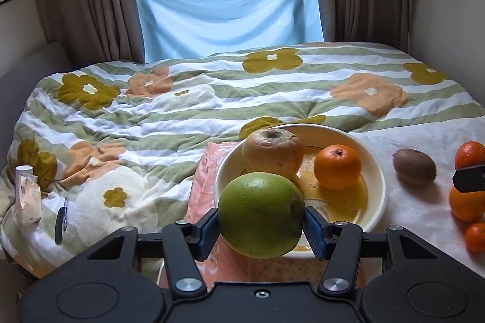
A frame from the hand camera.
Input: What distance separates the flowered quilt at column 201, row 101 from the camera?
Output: The camera is 87.6 cm from the flowered quilt at column 201, row 101.
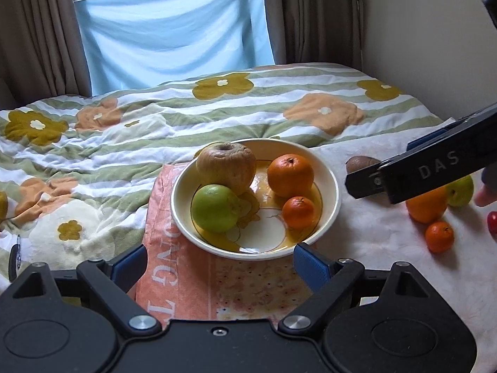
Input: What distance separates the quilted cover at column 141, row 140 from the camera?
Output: The camera is 87.1 cm from the quilted cover at column 141, row 140.
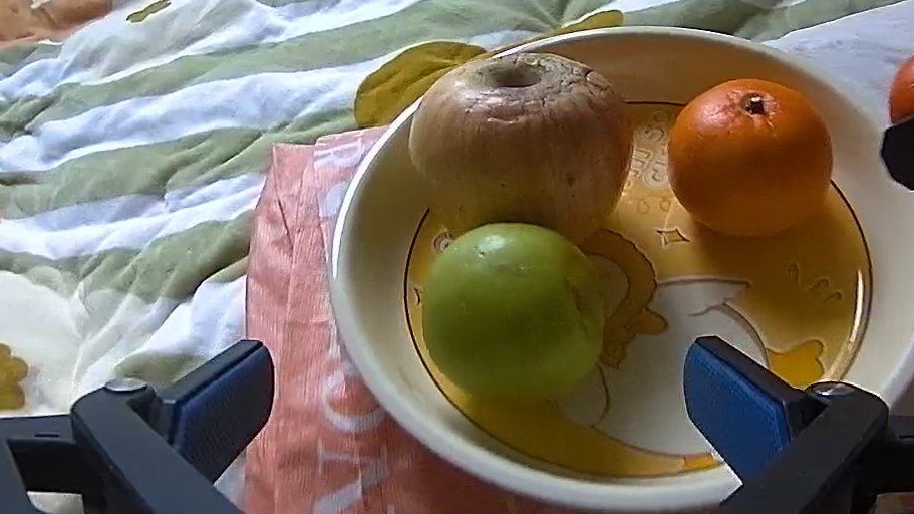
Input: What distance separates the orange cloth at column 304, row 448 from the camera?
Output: The camera is 21.3 cm from the orange cloth at column 304, row 448.
